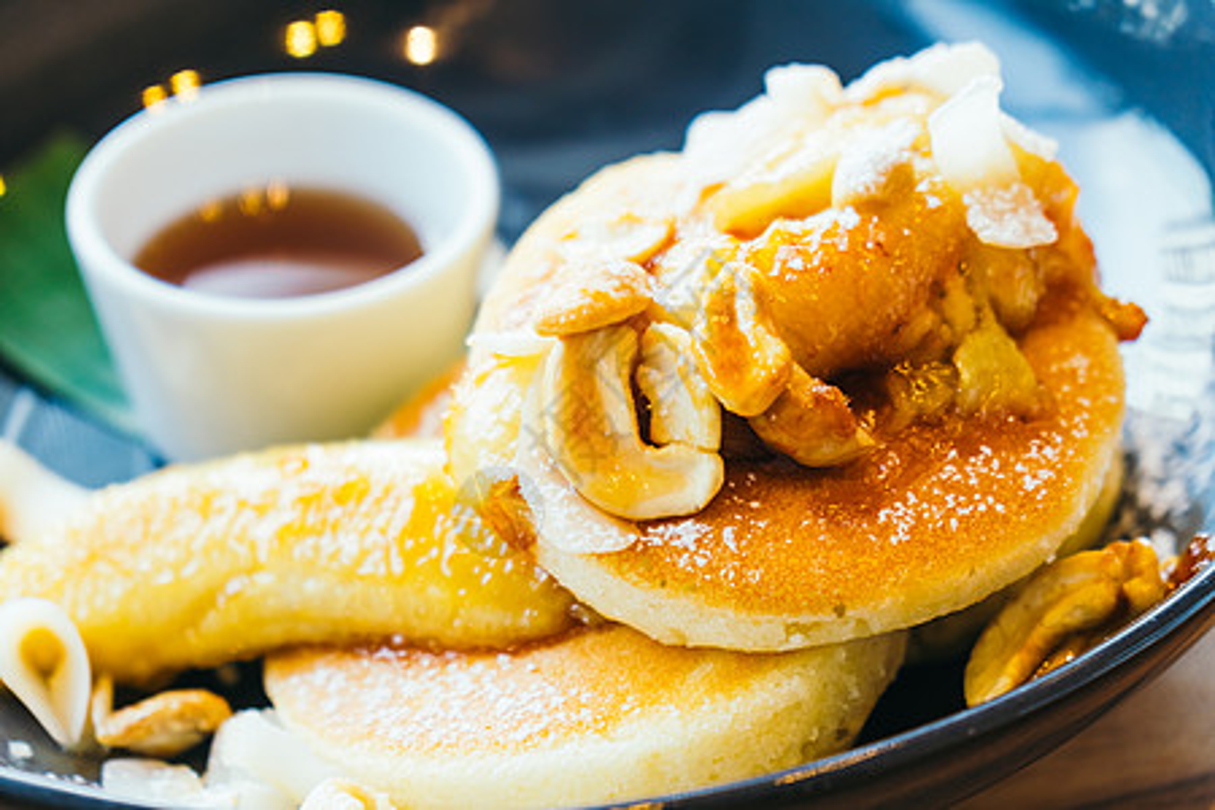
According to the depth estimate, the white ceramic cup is 373 mm from the camera.
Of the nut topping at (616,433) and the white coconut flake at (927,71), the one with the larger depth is the white coconut flake.
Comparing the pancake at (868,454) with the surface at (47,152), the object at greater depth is the surface at (47,152).
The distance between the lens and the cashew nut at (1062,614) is 280 mm.
